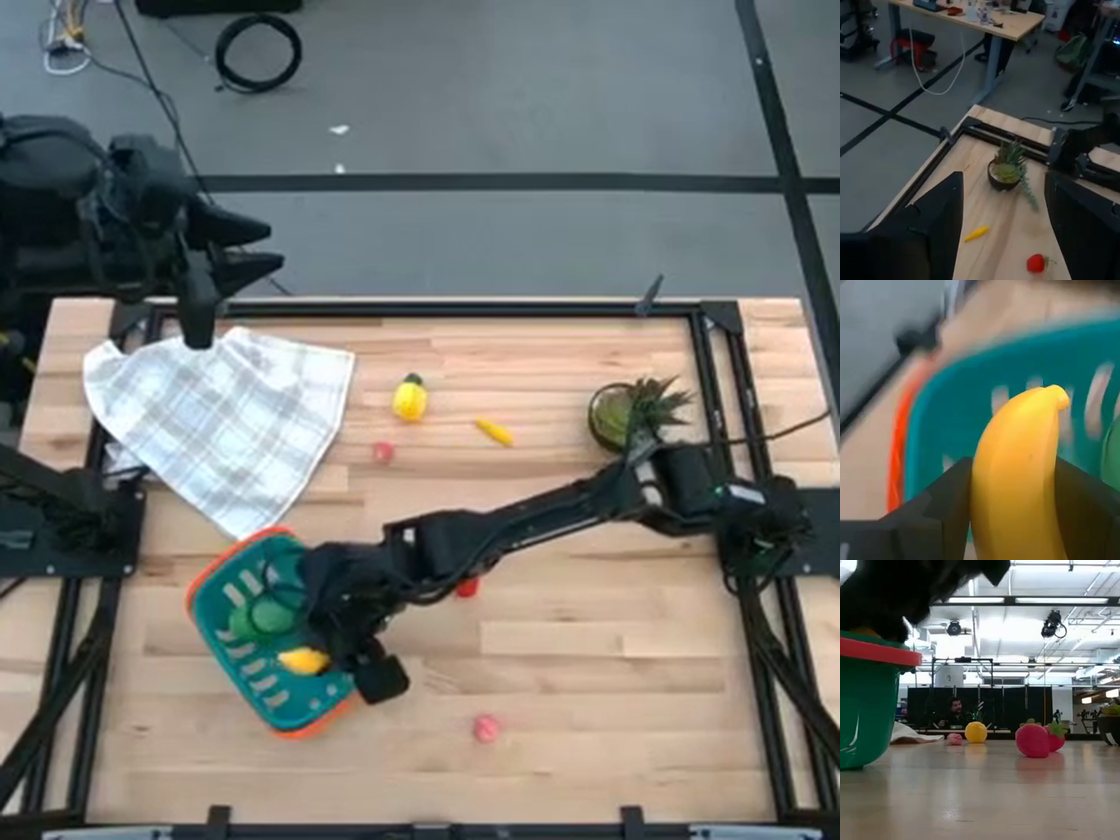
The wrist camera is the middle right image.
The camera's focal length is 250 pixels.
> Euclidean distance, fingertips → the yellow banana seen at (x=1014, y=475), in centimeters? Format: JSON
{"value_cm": 2.2}
